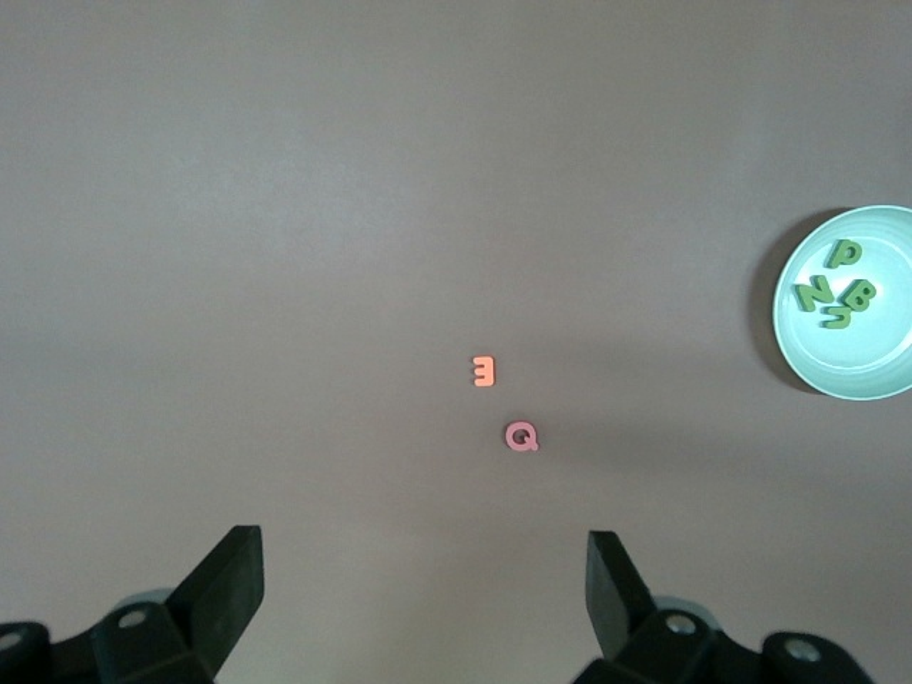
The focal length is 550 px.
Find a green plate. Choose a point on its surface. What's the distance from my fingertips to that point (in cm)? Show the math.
Where the fingertips would meet: at (425, 556), depth ≈ 16.4 cm
Green plate: at (844, 291), depth ≈ 57.4 cm
Ahead = object depth − fingertip depth = 57.4 − 16.4 = 41.0 cm
Right of the fingertips ≈ 41.3 cm
Down from the fingertips ≈ -12.2 cm
Total distance = √(ahead² + right² + down²) = √(41.0² + 41.3² + (-12.2)²) = 59.5 cm
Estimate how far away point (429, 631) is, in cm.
64.0
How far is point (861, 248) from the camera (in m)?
0.565
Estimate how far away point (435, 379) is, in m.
0.597
